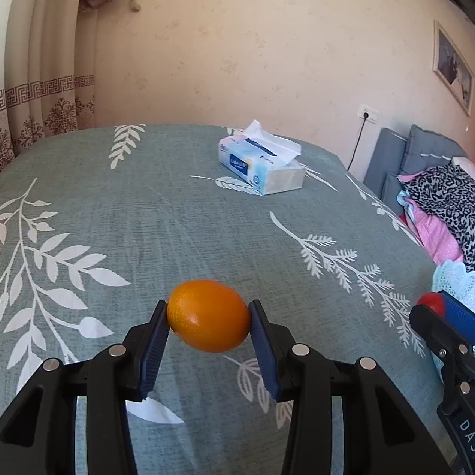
Real-world size check: the tissue box near (243,156) or the orange near (208,313), which is smaller? the orange
Which 3D move takes the tissue box near (243,156) to the orange near (208,313), stated as camera left/right, up/down and forward/back distances? left: 53 mm, down: 168 mm and back: 225 mm
